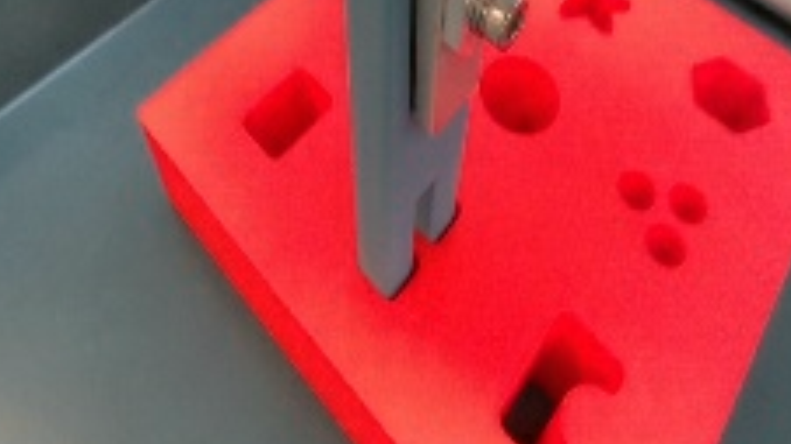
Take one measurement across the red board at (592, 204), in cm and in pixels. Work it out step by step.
Actual size ≈ 24.1 cm
Edges: (330, 405), (786, 57)
Apparent size = √((786 - 330)² + (405 - 57)²) = 574 px
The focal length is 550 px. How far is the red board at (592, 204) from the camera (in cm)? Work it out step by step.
Distance from the camera = focal length · actual size / apparent size = 550 · 24.1 / 574 = 23.1 cm
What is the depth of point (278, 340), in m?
0.238
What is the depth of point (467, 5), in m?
0.114
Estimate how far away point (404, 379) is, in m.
0.184
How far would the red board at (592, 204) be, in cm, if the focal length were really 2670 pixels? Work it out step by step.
Distance from the camera = focal length · actual size / apparent size = 2670 · 24.1 / 574 = 112.1 cm
